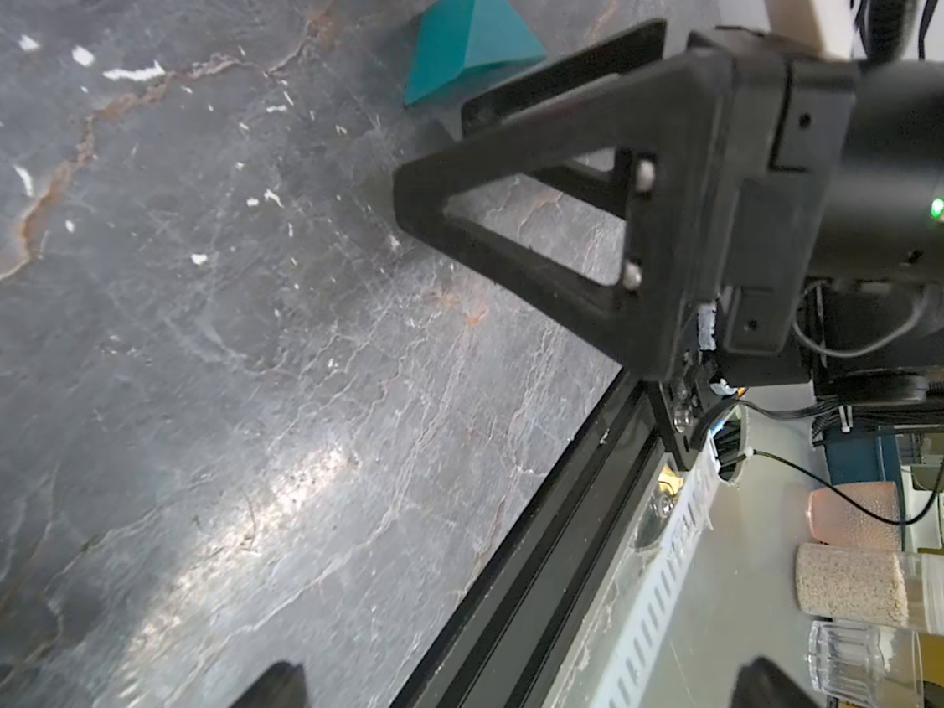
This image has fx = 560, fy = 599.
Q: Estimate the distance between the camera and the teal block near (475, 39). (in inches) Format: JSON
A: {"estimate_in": 7.4}
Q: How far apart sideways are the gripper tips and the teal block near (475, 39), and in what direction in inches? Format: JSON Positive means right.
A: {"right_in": -0.5}
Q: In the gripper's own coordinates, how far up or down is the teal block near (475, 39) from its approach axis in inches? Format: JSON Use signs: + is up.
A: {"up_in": 3.7}
